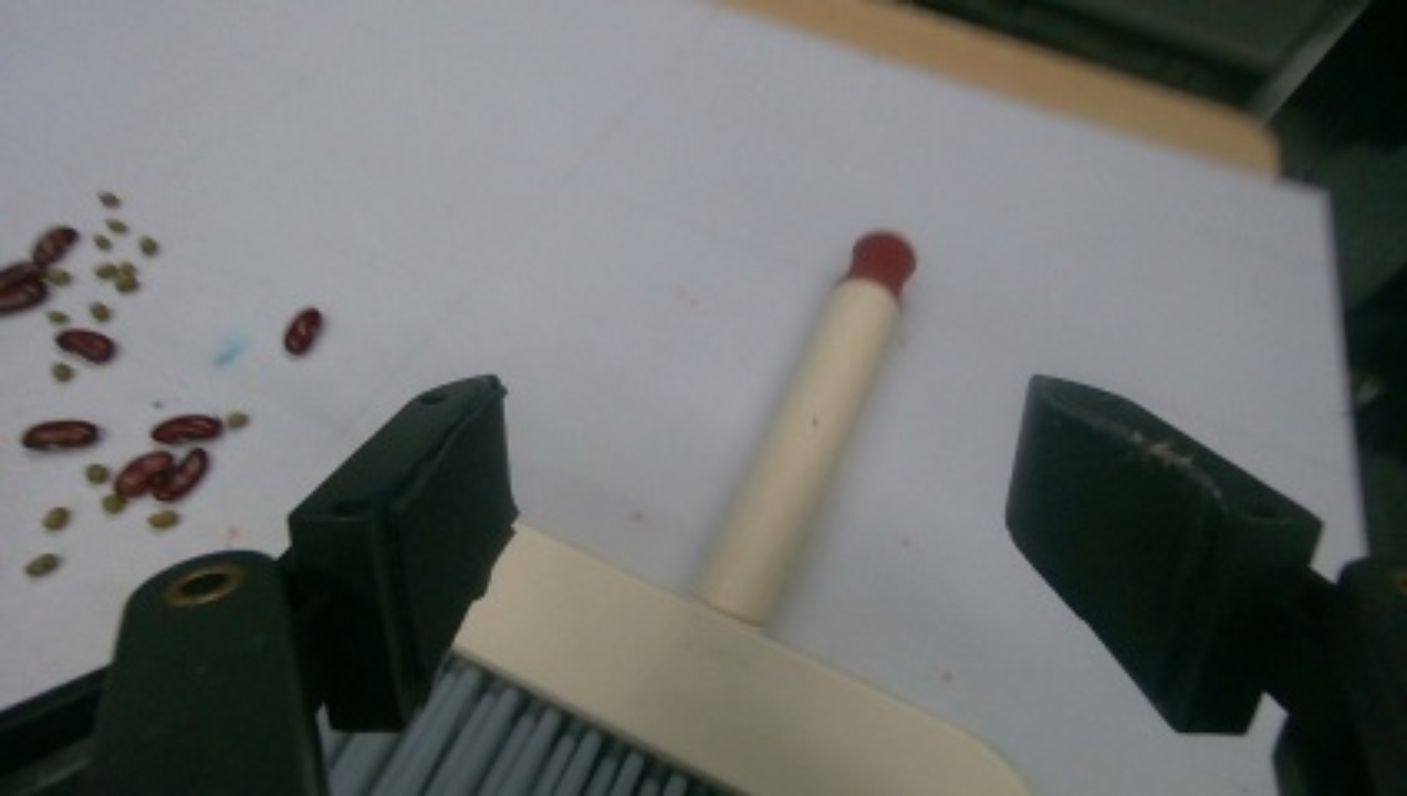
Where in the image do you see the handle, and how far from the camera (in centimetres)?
(808, 446), 20.4 centimetres
